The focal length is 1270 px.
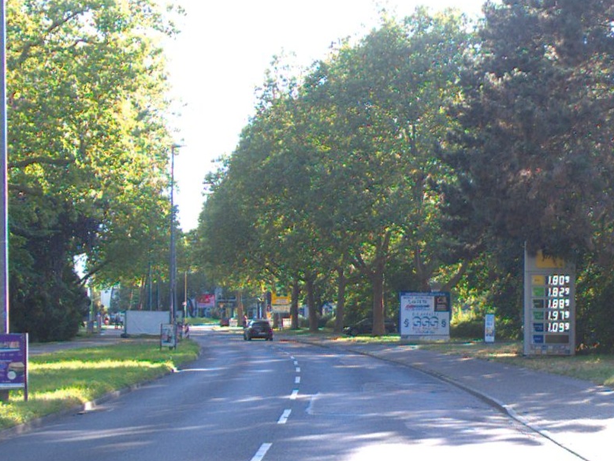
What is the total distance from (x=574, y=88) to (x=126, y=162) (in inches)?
672

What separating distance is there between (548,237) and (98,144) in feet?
53.3

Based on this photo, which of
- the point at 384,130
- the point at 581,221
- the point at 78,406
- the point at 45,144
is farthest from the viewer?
the point at 384,130

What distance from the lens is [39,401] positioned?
862 inches

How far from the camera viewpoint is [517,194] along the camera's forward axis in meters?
37.4

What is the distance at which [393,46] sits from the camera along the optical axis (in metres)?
73.8

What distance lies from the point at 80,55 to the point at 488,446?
31.8 m

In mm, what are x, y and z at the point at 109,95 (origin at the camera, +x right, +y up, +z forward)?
(-6400, 4201, 42869)

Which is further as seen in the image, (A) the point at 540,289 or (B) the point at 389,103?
(B) the point at 389,103

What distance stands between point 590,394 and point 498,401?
222 centimetres

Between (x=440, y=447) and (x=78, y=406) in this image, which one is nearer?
(x=440, y=447)

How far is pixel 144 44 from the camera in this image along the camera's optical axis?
140 feet

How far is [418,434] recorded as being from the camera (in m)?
16.8

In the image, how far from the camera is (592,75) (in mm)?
37652

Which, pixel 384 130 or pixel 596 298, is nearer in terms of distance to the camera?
pixel 596 298

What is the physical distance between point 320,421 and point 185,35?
3101cm

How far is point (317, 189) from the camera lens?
76.6 metres

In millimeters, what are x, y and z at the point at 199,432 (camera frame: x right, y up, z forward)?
(-1466, -2628, 17437)

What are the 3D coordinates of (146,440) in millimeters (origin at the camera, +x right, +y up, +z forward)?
(-2041, -2565, 16431)

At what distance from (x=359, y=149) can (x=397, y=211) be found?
654 cm

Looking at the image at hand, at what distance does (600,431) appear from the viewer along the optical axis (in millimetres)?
17622

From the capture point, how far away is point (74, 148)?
4560cm

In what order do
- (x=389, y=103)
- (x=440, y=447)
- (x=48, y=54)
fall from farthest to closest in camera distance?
(x=389, y=103)
(x=48, y=54)
(x=440, y=447)
